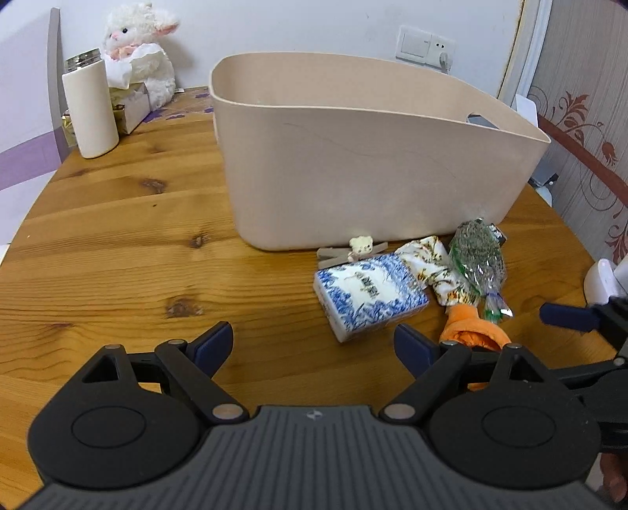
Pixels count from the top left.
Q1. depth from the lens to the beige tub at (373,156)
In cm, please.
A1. It's about 16.3 centimetres away.

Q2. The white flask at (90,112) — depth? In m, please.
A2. Roughly 0.263 metres from the viewpoint.

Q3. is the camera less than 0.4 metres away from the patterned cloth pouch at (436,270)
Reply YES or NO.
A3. YES

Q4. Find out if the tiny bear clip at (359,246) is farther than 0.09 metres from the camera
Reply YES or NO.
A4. YES

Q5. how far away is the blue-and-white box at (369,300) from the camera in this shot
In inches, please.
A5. It's about 6.8 inches away.

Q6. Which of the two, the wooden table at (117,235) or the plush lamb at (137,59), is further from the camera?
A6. The farther one is the plush lamb.

